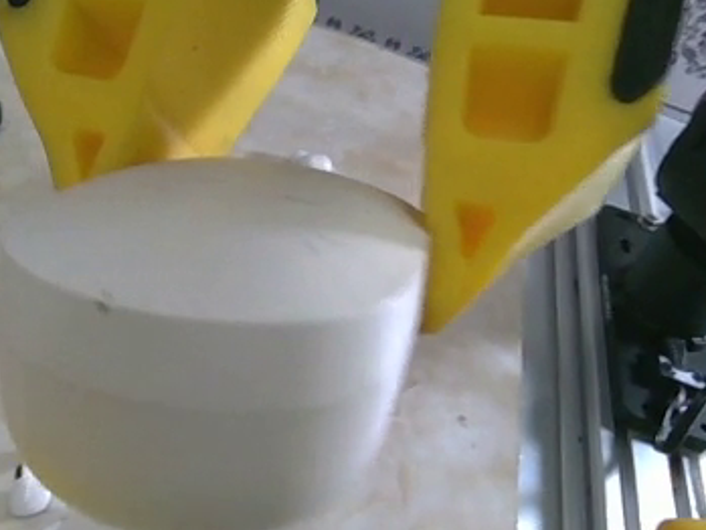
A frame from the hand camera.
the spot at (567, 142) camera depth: 0.088 m
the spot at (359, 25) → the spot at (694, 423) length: 0.480 m
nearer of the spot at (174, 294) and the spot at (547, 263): The spot at (174, 294)
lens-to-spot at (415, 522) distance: 0.361 m
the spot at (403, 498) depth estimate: 0.369 m
